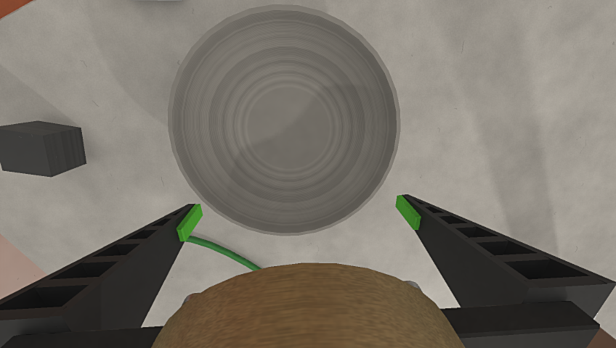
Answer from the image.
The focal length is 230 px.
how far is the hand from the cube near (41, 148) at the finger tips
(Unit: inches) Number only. 8.3
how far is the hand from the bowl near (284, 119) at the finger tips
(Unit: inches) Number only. 4.7
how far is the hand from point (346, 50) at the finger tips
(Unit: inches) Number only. 4.8
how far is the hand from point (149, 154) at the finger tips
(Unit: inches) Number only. 7.1
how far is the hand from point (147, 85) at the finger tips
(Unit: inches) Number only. 7.0
